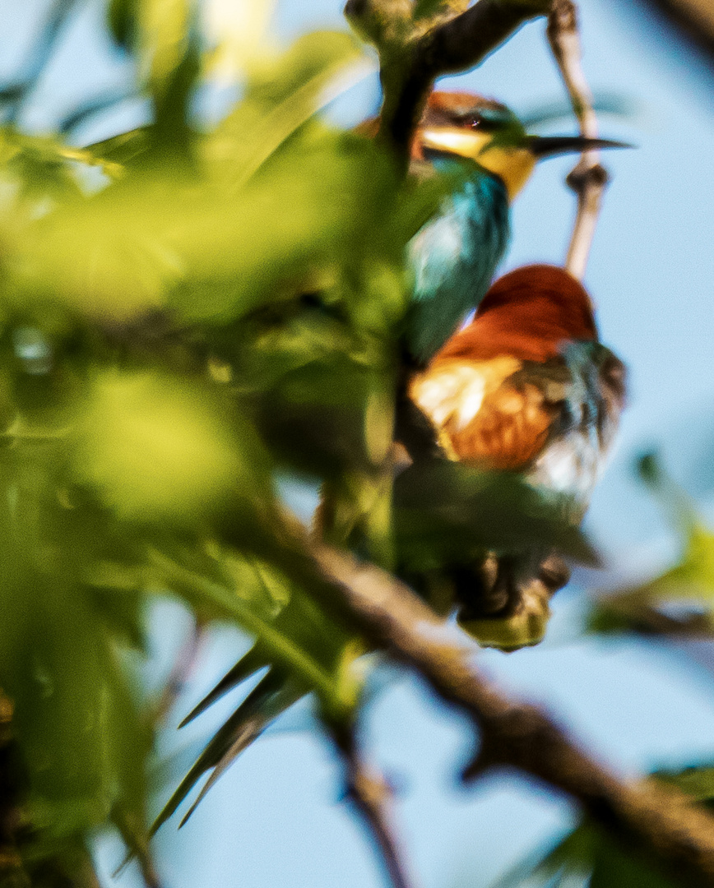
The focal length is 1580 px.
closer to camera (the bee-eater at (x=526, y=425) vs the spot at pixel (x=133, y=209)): spot at pixel (x=133, y=209)
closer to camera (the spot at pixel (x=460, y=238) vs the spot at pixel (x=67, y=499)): spot at pixel (x=67, y=499)
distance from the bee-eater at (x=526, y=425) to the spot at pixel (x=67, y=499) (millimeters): 252
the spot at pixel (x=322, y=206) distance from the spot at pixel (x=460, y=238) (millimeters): 281
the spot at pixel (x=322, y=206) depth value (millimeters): 262
